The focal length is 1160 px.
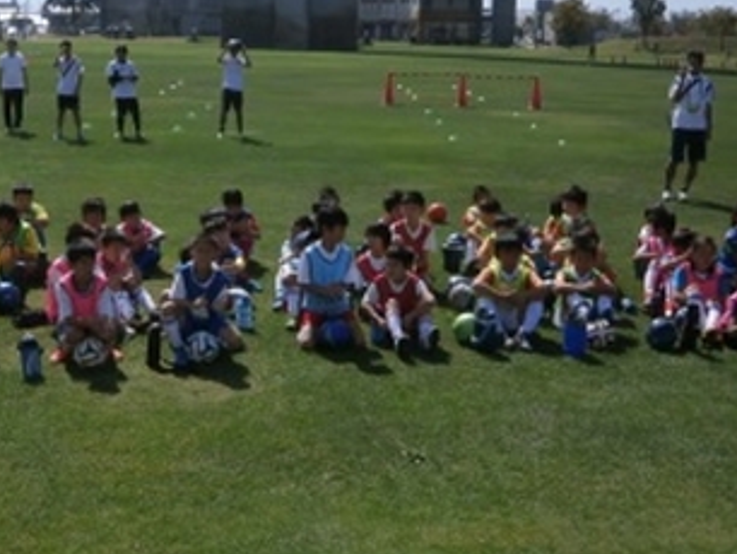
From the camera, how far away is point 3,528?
720cm

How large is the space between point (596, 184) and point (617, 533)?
1507 cm

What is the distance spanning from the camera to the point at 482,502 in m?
7.98

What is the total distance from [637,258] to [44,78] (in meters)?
35.4

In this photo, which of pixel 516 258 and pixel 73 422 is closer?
pixel 73 422

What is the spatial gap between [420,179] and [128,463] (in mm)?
13977

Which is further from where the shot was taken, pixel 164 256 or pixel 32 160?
pixel 32 160

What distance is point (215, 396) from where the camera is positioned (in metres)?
9.94

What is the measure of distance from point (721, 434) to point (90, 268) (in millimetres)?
5675

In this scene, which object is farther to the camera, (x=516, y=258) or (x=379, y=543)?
(x=516, y=258)

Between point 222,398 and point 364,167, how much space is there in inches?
528

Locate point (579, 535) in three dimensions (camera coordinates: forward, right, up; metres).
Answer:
(7.53, 1.33, -1.64)

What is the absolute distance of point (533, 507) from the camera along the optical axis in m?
7.94

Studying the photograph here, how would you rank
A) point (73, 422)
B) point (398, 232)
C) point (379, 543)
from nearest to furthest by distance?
point (379, 543)
point (73, 422)
point (398, 232)

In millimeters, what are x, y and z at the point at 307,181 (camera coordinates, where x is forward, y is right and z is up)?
(20877, -1113, 1712)

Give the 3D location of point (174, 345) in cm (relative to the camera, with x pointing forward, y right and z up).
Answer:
(1072, -181, -64)

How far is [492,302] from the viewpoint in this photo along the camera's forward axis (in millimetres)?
11925

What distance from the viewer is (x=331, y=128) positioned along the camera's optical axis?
29581 millimetres

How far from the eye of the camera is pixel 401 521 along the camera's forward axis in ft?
25.0

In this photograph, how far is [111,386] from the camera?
33.0 feet

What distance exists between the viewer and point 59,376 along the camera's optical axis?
10244mm

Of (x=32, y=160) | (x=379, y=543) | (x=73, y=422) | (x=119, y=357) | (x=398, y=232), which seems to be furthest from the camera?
(x=32, y=160)

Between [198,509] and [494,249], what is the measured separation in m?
5.38
